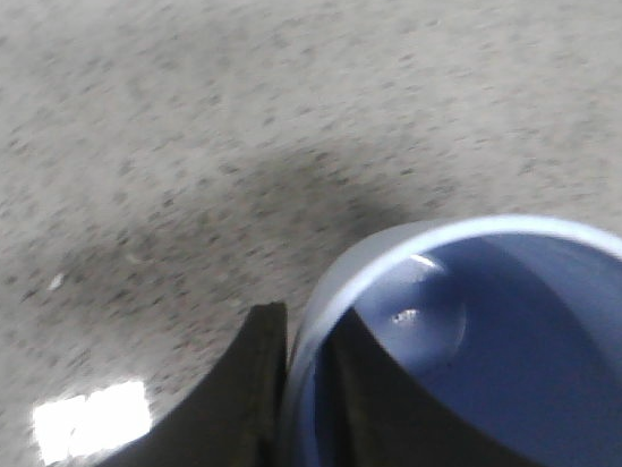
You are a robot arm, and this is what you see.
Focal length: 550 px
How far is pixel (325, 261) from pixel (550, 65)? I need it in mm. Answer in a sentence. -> That's roughly 120mm.
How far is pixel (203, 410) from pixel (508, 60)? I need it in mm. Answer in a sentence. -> That's roughly 192mm.
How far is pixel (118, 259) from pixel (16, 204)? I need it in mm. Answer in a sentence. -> That's roughly 37mm.
